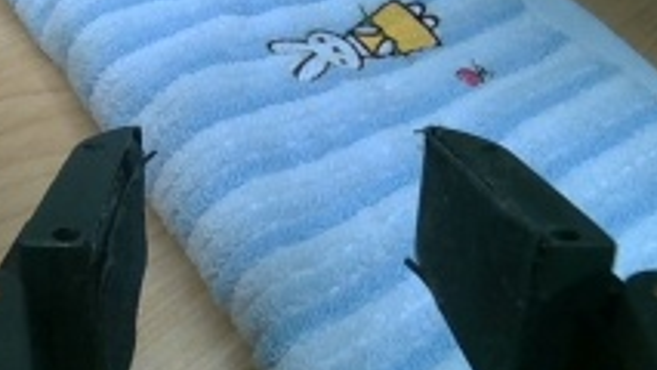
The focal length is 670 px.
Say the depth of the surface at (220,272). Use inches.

Roughly 6.0 in.

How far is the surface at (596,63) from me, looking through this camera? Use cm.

Roughly 21.4 cm.

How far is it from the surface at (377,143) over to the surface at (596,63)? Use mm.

Roughly 78 mm.

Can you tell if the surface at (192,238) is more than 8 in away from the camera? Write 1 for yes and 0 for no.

0

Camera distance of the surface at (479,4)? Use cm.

Roughly 22.3 cm.

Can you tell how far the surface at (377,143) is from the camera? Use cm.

Roughly 18.1 cm.

